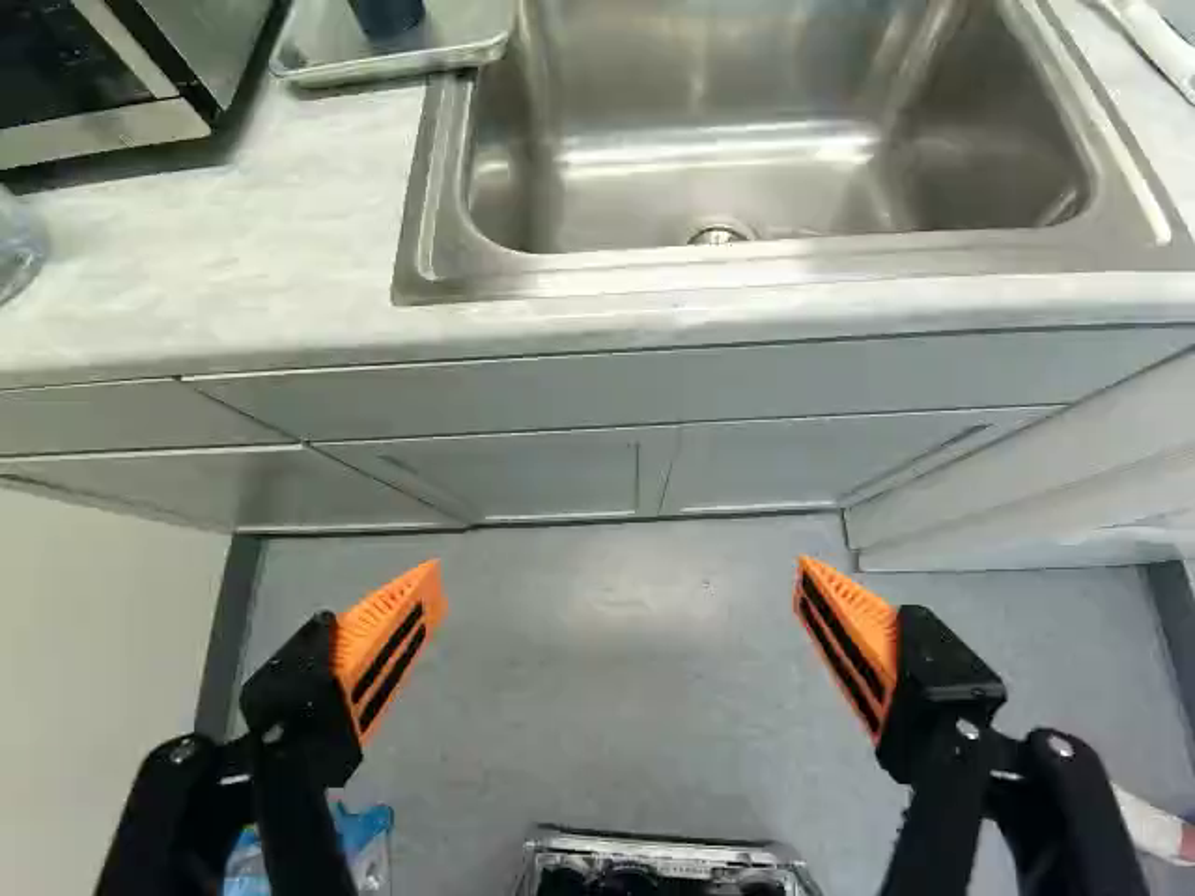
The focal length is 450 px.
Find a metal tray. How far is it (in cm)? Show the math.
Position in the image: (325, 51)
Endpoints: (279, 43), (505, 43)
Size in pixels = 505 − 279 = 226 px
Real size ≈ 21.4 cm
Distance = focal length × real size / size in pixels = 450 × 21.4 / 226 = 42.6 cm
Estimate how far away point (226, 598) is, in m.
1.044
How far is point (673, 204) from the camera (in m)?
0.617
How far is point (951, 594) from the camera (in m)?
1.051
